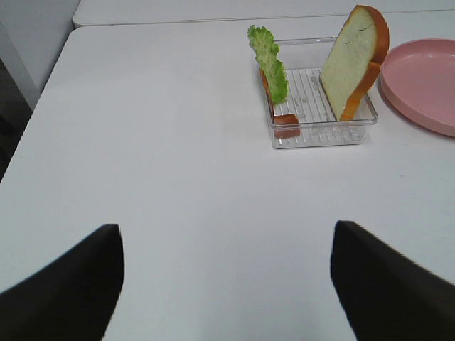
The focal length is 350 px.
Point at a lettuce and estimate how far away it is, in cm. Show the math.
Location: (263, 44)
Opposite edges: (257, 27), (285, 100)
Size in pixels = √((285 − 257)² + (100 − 27)²) = 78 px
Real size ≈ 11.3 cm
Depth = focal length × real size ÷ size in pixels = 350 × 11.3 ÷ 78 = 50.7 cm
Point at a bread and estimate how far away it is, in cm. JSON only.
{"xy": [350, 72], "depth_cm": 46.7}
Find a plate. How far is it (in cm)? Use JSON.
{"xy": [417, 70], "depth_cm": 56.5}
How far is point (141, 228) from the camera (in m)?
0.398
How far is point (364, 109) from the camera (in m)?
0.465
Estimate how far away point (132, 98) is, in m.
0.543
